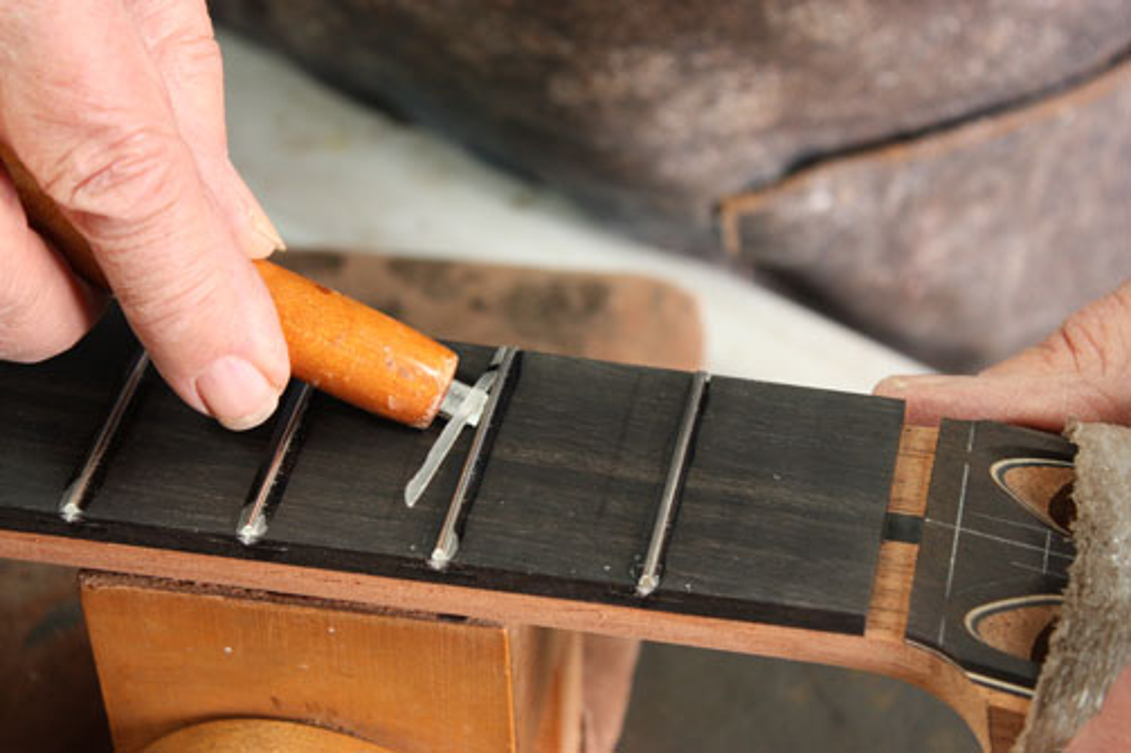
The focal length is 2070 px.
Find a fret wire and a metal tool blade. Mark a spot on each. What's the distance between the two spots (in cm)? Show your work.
Fret wire: pixel (673, 484), depth ≈ 35.7 cm
Metal tool blade: pixel (450, 434), depth ≈ 36.6 cm
Gap across the image ≈ 4.0 cm
Depth gap = 36.6 - 35.7 = 0.9 cm
Straight-line distance = √(gap across the image² + depth gap²) = √(4.0² + 0.9²) = 4.1 cm
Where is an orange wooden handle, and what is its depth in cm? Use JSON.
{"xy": [358, 351], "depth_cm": 35.5}
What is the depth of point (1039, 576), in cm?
34.5
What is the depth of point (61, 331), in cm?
36.0
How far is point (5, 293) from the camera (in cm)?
34.3
